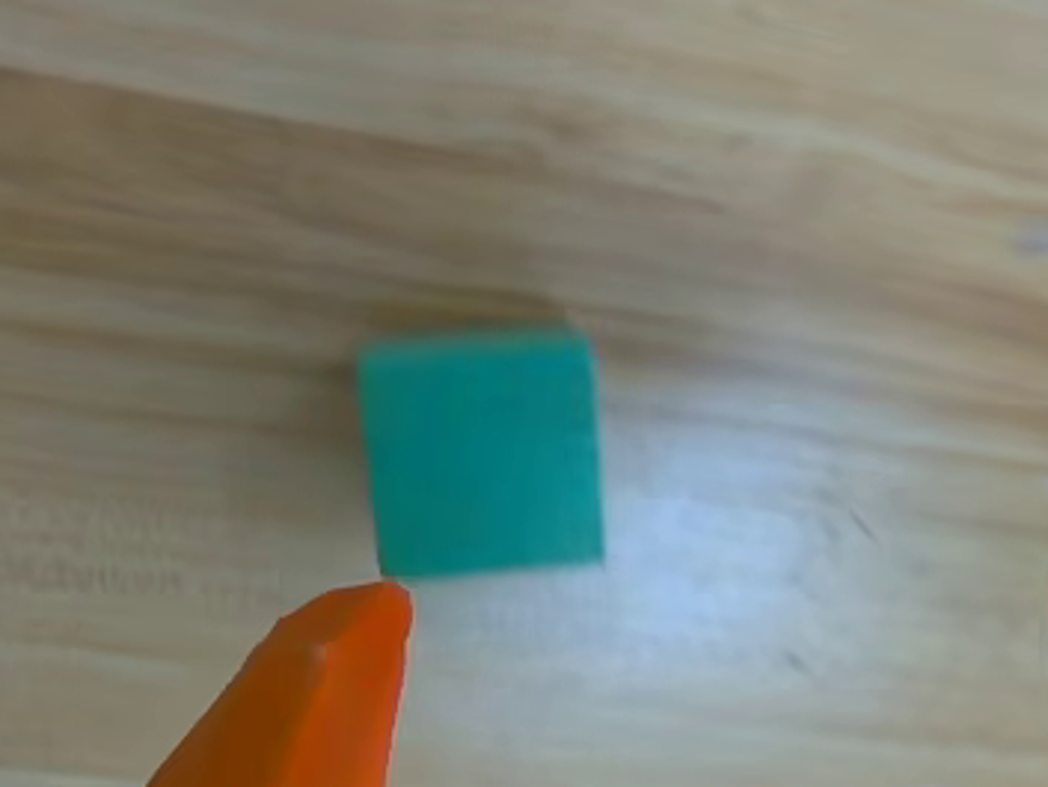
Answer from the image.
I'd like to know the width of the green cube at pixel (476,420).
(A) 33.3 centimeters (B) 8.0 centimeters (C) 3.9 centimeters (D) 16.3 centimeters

C

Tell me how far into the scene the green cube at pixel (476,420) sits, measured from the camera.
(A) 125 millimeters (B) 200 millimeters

B

